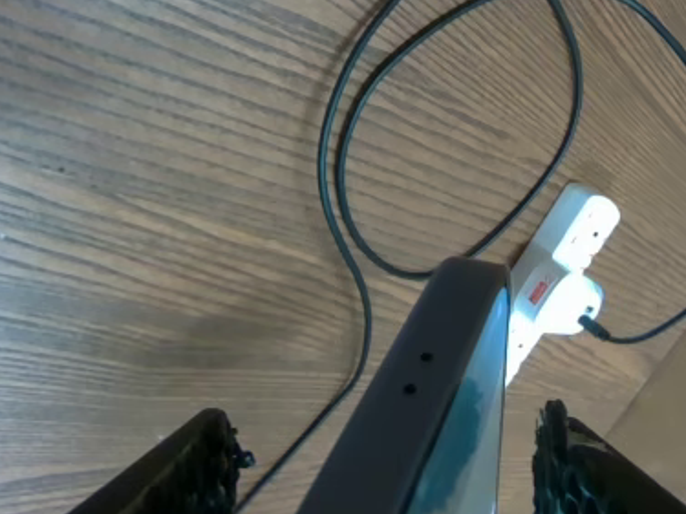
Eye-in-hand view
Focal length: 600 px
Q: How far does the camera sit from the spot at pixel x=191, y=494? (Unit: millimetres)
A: 82 millimetres.
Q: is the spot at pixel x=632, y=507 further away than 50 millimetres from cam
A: Yes.
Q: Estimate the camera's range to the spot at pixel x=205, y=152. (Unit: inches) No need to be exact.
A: 11 inches.
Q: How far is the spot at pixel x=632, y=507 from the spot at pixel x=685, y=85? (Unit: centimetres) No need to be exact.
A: 49 centimetres.
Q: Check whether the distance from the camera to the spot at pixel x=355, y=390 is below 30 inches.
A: Yes.
